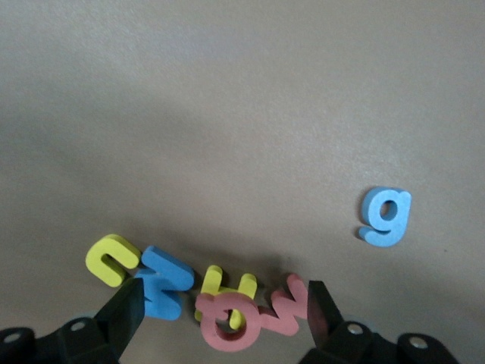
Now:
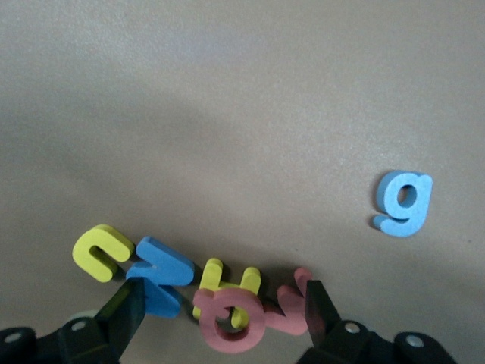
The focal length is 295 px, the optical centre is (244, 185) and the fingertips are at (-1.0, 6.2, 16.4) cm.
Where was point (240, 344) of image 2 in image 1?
[238, 344]
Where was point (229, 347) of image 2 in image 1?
[227, 346]
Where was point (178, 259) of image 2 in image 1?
[179, 267]
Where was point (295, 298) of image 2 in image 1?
[288, 302]
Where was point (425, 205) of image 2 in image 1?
[405, 218]
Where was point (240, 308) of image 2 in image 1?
[238, 311]
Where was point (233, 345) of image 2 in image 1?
[231, 344]
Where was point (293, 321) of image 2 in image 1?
[286, 322]
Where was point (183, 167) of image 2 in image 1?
[183, 175]
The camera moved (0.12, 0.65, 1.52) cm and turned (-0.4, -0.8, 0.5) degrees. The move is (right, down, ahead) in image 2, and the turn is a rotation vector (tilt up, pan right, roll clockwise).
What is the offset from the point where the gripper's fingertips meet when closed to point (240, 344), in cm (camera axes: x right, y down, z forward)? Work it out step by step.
In image 1: (238, 344)
Lens distortion: small
Corrected for the turn = (238, 344) rotated by (0.4, 0.8, -0.5) degrees = (244, 341)
Parallax in x = 244 - 240 = 4 px, too small to triangulate
Estimated depth ≈ 14.5 cm
Right of the camera = (x - centre x) · depth / focal length = (240 - 244) · 14.5 / 295 = -0.2 cm
Down from the camera = (y - centre y) · depth / focal length = (344 - 185) · 14.5 / 295 = 7.8 cm
From the fingertips = (right, down, depth) - fingertips = (-0.2, 7.8, 14.5) - (-1.0, 6.2, 16.4) = (0.8, 1.6, -1.9) cm
Between the fingers? maybe
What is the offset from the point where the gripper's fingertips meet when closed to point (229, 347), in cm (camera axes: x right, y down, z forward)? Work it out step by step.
In image 1: (227, 346)
Lens distortion: small
Corrected for the turn = (227, 346) rotated by (0.4, 0.8, -0.5) degrees = (233, 343)
Parallax in x = 233 - 229 = 4 px, too small to triangulate
Estimated depth ≈ 14.5 cm
Right of the camera ≈ -0.8 cm
Down from the camera ≈ 8.1 cm
From the fingertips = (right, down, depth) - fingertips = (-0.8, 8.1, 14.5) - (-1.0, 6.2, 16.4) = (0.2, 1.9, -1.9) cm
Between the fingers? maybe
